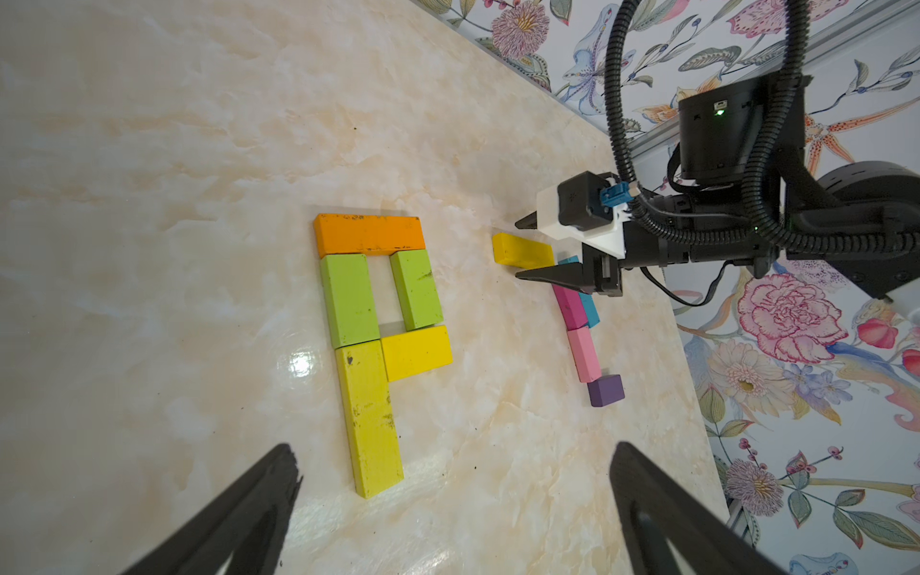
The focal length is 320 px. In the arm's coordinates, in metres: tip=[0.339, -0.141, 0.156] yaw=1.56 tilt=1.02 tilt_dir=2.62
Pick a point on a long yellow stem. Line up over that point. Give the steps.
Long yellow stem: pixel (370, 418)
Where the gripper would land: (313, 438)
Error right in the picture ~ 0.030 m
Error up in the picture ~ 0.010 m
Picture right, in the arm's axes = (cos(yaw), sin(yaw)) = (cos(1.56), sin(1.56)) = (0.011, 1.000)
Picture up, in the arm's axes = (-sin(yaw), cos(yaw)) = (-1.000, 0.011)
Move = error right * picture right + error up * picture up = 0.030 * (0.011, 1.000) + 0.010 * (-1.000, 0.011) = (-0.010, 0.030) m
Goal = tip + move = (0.339, -0.141) + (-0.010, 0.030) = (0.329, -0.111) m
Length of the move = sqrt((-0.010)**2 + 0.030**2) = 0.032 m
Lined up already (within 0.02 m)? 0.032 >= 0.02, so no
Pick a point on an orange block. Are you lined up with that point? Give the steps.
Orange block: pixel (370, 232)
Where the gripper would land: (313, 438)
Error right in the picture ~ 0.018 m
Error up in the picture ~ 0.133 m
Picture right, in the arm's axes = (cos(yaw), sin(yaw)) = (cos(1.56), sin(1.56)) = (0.011, 1.000)
Picture up, in the arm's axes = (-sin(yaw), cos(yaw)) = (-1.000, 0.011)
Move = error right * picture right + error up * picture up = 0.018 * (0.011, 1.000) + 0.133 * (-1.000, 0.011) = (-0.133, 0.019) m
Goal = tip + move = (0.339, -0.141) + (-0.133, 0.019) = (0.206, -0.122) m
Length of the move = sqrt((-0.133)**2 + 0.019**2) = 0.134 m
Lined up (within 0.02 m)? 0.134 >= 0.02, so no
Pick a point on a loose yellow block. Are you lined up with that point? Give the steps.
Loose yellow block: pixel (522, 248)
Where the gripper would land: (313, 438)
Error right in the picture ~ 0.194 m
Error up in the picture ~ 0.174 m
Picture right, in the arm's axes = (cos(yaw), sin(yaw)) = (cos(1.56), sin(1.56)) = (0.011, 1.000)
Picture up, in the arm's axes = (-sin(yaw), cos(yaw)) = (-1.000, 0.011)
Move = error right * picture right + error up * picture up = 0.194 * (0.011, 1.000) + 0.174 * (-1.000, 0.011) = (-0.172, 0.196) m
Goal = tip + move = (0.339, -0.141) + (-0.172, 0.196) = (0.167, 0.055) m
Length of the move = sqrt((-0.172)**2 + 0.196**2) = 0.261 m
Lined up (within 0.02 m)? 0.261 >= 0.02, so no
